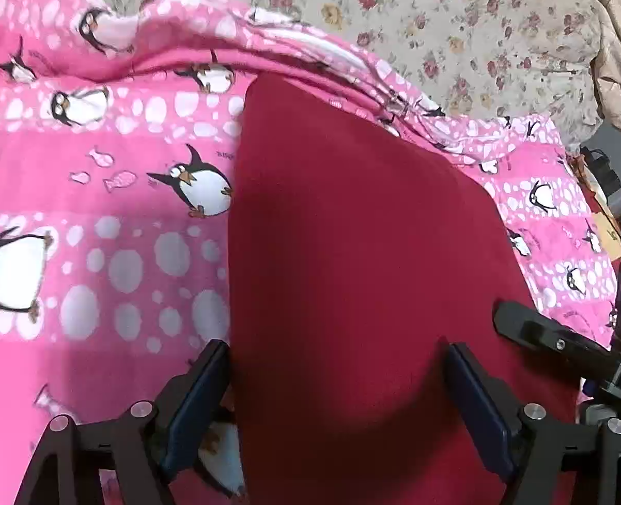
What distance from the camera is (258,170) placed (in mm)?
147

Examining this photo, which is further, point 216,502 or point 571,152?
point 571,152

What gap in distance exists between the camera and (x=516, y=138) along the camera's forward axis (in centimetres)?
38.1

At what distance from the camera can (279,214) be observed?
135 mm

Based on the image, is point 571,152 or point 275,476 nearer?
point 275,476

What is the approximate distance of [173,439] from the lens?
0.215 ft

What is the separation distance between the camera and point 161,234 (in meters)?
0.14

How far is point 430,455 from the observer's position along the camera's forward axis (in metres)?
0.10

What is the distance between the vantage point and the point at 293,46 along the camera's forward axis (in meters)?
0.21

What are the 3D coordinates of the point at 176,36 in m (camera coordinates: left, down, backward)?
(0.102, -0.159, -0.181)

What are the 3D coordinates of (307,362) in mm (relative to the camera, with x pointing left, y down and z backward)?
(2, 39, -108)

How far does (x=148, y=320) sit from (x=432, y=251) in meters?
0.13

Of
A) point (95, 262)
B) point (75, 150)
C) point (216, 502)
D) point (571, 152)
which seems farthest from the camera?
point (571, 152)

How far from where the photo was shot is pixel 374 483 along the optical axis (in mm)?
91

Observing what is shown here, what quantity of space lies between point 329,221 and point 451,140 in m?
0.28

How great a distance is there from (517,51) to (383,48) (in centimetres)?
28.7

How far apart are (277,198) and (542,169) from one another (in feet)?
1.47

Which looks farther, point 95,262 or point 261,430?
point 95,262

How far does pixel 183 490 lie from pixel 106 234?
0.12 m

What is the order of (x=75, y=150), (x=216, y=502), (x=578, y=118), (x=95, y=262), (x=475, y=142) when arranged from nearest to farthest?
(x=216, y=502), (x=95, y=262), (x=75, y=150), (x=475, y=142), (x=578, y=118)

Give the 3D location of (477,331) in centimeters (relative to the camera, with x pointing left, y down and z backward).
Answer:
(-7.9, 3.7, -13.4)

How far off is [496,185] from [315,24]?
31.2cm

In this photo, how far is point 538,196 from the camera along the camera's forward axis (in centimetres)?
37.7
